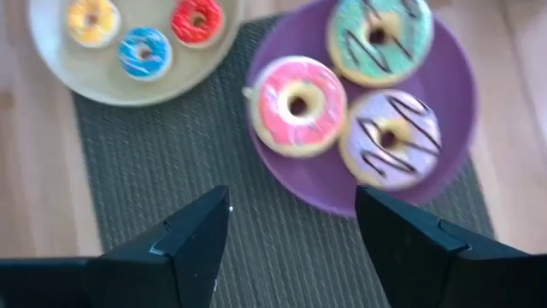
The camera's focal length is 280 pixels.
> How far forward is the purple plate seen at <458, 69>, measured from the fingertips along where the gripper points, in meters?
The purple plate seen at <458, 69> is 0.159 meters ahead.
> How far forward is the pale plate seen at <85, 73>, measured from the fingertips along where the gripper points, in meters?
The pale plate seen at <85, 73> is 0.175 meters ahead.
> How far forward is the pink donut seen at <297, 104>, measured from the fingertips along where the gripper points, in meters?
The pink donut seen at <297, 104> is 0.144 meters ahead.
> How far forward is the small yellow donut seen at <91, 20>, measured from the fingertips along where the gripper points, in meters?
The small yellow donut seen at <91, 20> is 0.187 meters ahead.
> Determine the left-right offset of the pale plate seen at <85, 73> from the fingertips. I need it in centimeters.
My estimate is 18.7 centimeters to the left.
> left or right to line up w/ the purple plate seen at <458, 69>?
The answer is right.
